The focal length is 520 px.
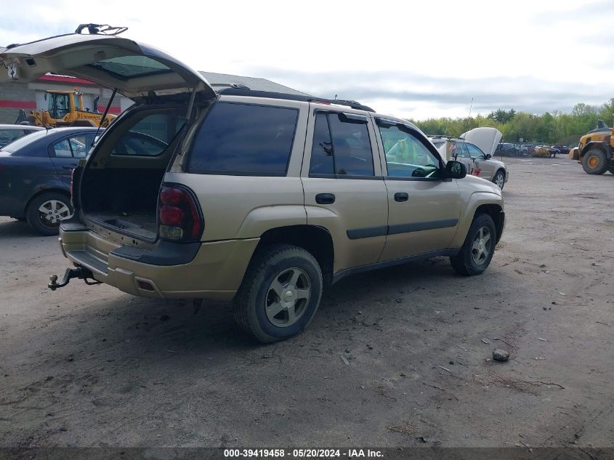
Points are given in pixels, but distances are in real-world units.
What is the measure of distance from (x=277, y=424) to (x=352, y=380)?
0.73m

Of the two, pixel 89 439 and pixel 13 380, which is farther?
pixel 13 380

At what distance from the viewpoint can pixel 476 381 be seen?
140 inches

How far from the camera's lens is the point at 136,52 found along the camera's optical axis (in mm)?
3248

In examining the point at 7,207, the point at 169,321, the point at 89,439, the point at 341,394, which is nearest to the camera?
the point at 89,439

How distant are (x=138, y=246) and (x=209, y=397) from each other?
1214 millimetres

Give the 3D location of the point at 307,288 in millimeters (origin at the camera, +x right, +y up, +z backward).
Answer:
(0, -477, -4184)

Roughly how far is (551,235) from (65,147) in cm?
804

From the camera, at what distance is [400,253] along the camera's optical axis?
506cm

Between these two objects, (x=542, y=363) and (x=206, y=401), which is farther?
(x=542, y=363)

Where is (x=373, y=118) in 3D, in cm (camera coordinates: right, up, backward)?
(61, 103, -480)

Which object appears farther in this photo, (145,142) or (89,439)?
(145,142)

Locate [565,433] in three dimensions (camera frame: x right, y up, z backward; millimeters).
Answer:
(1493, -1174, -2979)

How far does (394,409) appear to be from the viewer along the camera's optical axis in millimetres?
3184

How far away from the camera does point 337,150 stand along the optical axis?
439 cm

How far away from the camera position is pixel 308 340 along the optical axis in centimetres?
417

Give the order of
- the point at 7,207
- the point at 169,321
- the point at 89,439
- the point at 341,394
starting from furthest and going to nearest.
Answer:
the point at 7,207 → the point at 169,321 → the point at 341,394 → the point at 89,439

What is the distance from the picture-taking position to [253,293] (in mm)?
3789

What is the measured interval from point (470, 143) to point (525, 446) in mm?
14042

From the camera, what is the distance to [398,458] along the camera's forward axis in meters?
2.72

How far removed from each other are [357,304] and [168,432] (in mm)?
2538

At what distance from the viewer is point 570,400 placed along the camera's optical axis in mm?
3346

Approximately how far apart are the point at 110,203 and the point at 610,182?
20368mm
